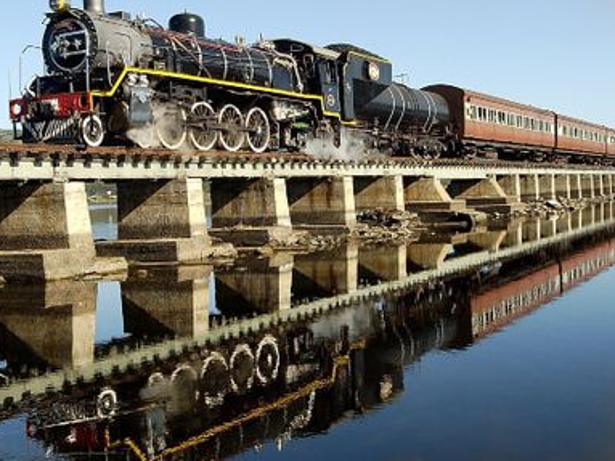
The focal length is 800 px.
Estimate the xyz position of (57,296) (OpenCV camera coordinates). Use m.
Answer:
(-5.21, 1.35, 17.11)

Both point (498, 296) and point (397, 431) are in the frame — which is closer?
point (397, 431)

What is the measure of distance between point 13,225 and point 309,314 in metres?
8.48

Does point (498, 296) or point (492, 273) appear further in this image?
point (492, 273)

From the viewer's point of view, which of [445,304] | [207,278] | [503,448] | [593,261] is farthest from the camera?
[593,261]

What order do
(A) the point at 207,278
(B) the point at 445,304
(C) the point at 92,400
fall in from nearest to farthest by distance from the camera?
(C) the point at 92,400 < (B) the point at 445,304 < (A) the point at 207,278

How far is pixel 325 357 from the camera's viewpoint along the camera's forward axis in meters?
11.5

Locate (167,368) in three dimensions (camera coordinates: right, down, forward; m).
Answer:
(-1.86, 1.83, 10.97)

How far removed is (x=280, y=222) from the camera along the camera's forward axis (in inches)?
999

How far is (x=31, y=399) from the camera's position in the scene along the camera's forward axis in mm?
9716

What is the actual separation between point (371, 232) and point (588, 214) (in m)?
20.0

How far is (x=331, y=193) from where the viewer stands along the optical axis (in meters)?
28.6

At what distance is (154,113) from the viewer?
2162 cm

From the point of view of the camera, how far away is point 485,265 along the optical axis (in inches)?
844

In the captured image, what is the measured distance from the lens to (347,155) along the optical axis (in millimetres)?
30256

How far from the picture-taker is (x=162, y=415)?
8686 mm

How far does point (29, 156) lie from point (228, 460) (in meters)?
12.5

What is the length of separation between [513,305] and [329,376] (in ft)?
20.9

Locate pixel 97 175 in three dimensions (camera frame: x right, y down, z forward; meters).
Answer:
(-5.00, -1.32, 19.30)

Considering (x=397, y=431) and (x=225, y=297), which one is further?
(x=225, y=297)

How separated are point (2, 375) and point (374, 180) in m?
22.7

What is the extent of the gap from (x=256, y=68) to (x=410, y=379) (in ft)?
52.8

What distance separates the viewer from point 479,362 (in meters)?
11.3
